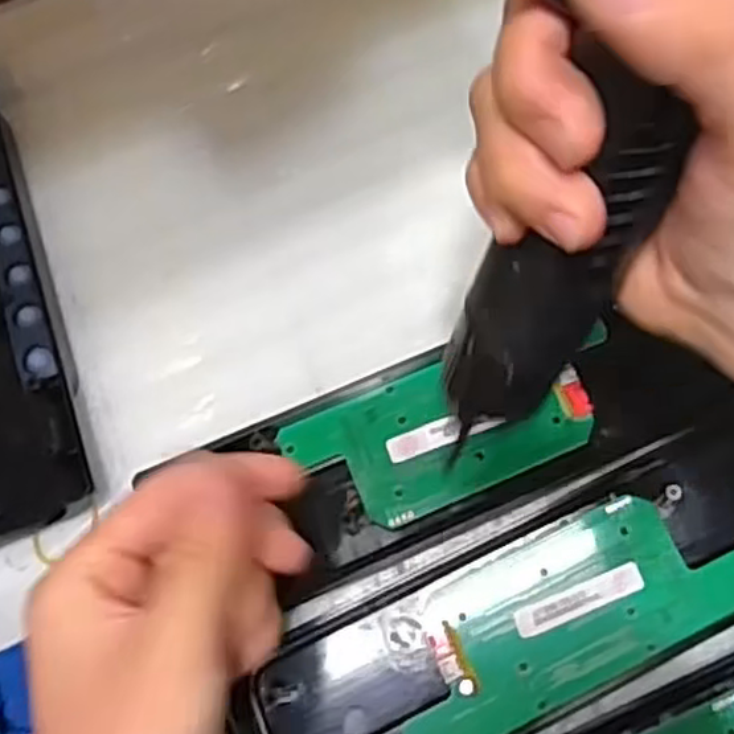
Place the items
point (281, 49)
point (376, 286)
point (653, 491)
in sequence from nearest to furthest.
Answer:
point (653, 491)
point (376, 286)
point (281, 49)

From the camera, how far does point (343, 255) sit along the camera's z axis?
0.396 meters

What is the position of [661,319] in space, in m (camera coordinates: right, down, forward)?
(0.075, -0.012, 0.212)

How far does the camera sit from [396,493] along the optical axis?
34.3 cm

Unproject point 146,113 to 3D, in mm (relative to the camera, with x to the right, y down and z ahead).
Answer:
(-106, -127, 442)

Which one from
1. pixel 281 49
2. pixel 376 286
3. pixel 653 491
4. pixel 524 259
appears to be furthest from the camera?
pixel 281 49

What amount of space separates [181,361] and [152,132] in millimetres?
125

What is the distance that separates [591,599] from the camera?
0.320 meters

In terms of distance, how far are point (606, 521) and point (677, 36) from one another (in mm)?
224

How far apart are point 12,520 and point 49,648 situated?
12.6cm

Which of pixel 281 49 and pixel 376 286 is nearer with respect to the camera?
pixel 376 286

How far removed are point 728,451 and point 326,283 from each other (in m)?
0.184

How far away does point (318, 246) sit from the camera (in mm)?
401

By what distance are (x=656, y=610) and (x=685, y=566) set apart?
0.019m

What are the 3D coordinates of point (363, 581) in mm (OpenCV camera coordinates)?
(1, 81, 345)

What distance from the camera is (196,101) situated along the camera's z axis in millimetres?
444

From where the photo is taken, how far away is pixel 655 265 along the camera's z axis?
0.203 meters

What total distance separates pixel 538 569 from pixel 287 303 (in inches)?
6.18

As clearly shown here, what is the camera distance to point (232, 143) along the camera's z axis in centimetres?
43.0

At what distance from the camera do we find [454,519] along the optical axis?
1.133ft

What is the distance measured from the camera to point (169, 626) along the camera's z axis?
247mm

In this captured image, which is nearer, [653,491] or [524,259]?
[524,259]

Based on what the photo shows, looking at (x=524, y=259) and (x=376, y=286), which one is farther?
(x=376, y=286)
